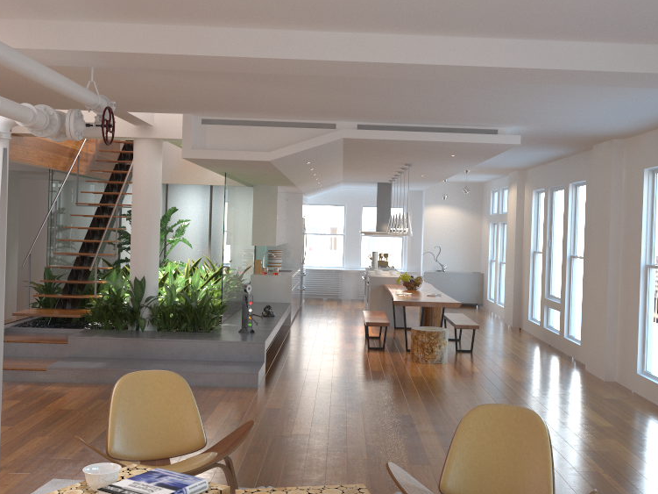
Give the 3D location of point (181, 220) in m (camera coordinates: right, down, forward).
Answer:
(-2.32, -0.42, 12.39)

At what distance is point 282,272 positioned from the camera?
13610 mm

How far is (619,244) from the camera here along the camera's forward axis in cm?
855

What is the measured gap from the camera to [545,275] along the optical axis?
11.7 meters

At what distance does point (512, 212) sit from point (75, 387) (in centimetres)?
840

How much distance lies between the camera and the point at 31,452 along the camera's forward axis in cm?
550

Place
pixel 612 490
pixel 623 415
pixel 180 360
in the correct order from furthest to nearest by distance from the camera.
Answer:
1. pixel 180 360
2. pixel 623 415
3. pixel 612 490

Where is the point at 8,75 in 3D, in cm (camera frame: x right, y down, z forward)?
(-246, -132, 607)

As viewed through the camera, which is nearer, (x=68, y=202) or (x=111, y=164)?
(x=68, y=202)

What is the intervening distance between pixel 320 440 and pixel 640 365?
3.87 metres

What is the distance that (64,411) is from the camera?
669cm

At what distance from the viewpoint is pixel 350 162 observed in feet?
35.3

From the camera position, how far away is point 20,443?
5.70 m

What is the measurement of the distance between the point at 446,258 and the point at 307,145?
9.88 m

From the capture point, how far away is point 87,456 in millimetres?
5420

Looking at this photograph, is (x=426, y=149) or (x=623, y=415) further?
(x=426, y=149)

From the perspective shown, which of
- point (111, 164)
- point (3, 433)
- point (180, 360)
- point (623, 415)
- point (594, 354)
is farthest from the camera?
point (111, 164)

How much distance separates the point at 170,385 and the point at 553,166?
8.26 m

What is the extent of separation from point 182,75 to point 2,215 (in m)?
1.63

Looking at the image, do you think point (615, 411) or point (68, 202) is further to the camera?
point (68, 202)

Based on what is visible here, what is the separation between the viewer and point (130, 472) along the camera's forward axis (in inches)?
136

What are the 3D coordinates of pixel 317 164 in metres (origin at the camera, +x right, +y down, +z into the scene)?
(-0.14, -1.05, 9.88)

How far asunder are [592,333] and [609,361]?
20.5 inches
